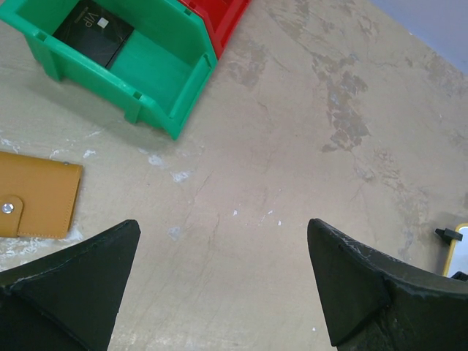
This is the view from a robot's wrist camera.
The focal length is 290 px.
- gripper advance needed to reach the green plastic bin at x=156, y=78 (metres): 0.253
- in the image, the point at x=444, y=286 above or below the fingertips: below
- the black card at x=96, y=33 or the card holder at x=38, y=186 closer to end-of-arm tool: card holder
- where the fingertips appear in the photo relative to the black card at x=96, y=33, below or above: below
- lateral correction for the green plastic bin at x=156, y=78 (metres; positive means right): -0.092
